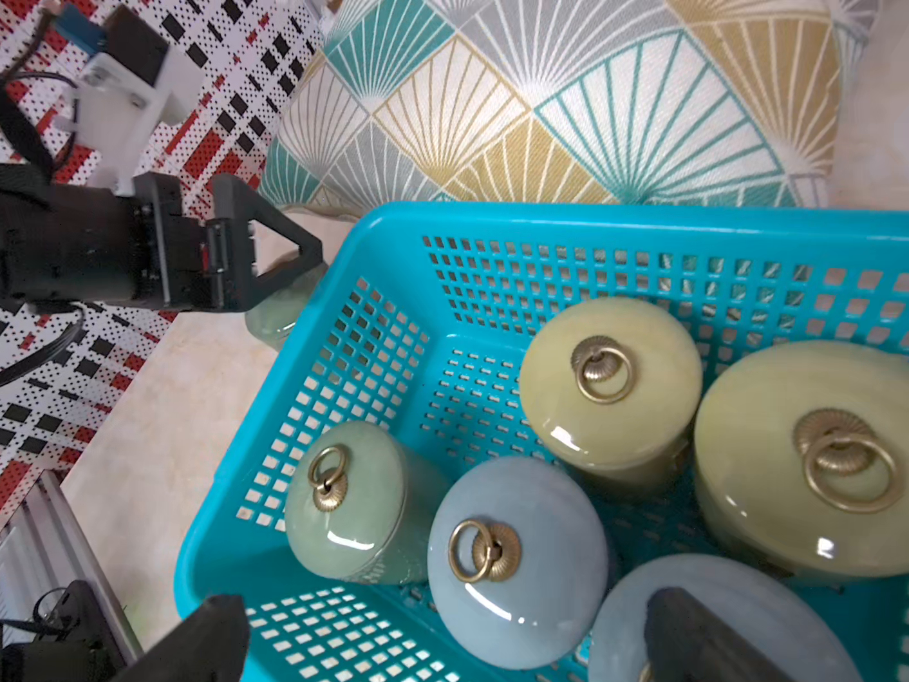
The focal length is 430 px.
Q1. How far is the basket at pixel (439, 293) displaced sideways from the gripper fingers? Answer in a sentence.
A1. To be in line with the basket, the fingertips should slide 0.2 cm left.

Q2. What direction, left or right, puts the gripper in line with the olive canister at pixel (366, 492)? Answer in a sentence.
A2. To center on the olive canister at pixel (366, 492), the arm must translate left.

Q3. what's the forward distance to the basket from the fingertips along the approach axis
Answer in a sentence.
A3. Measured along the approach axis, the fingertips are short of the basket by 26.2 cm.

